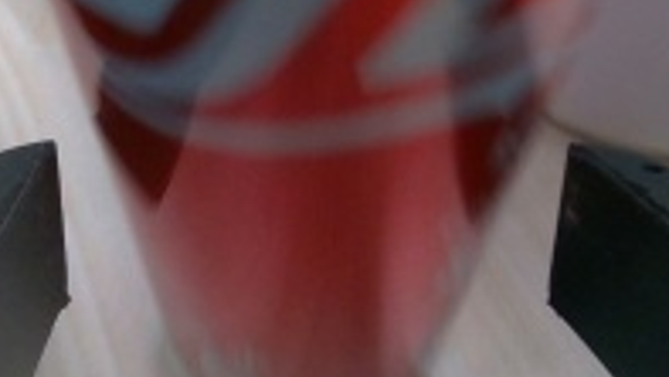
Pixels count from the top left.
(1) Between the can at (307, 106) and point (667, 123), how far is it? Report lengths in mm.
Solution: 116 mm
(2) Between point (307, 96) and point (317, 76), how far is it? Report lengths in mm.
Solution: 3 mm
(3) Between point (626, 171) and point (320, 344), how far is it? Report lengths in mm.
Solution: 53 mm
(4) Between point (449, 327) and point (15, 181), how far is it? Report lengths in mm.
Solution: 99 mm
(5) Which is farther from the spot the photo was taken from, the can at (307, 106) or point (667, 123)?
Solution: Point (667, 123)
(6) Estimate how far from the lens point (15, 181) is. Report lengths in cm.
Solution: 8.0 cm
